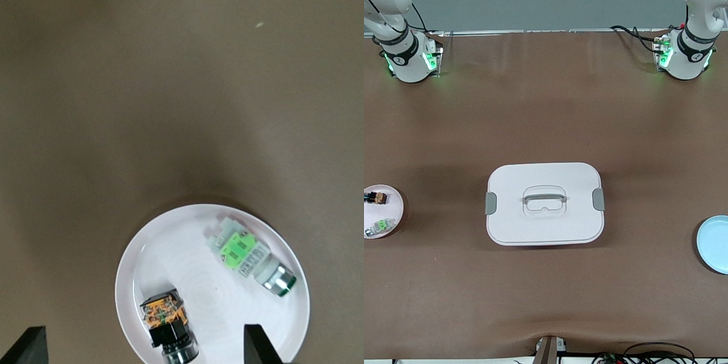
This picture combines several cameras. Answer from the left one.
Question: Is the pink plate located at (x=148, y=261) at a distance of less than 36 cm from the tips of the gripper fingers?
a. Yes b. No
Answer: a. Yes

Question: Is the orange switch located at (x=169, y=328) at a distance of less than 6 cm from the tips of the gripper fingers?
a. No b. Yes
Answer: a. No

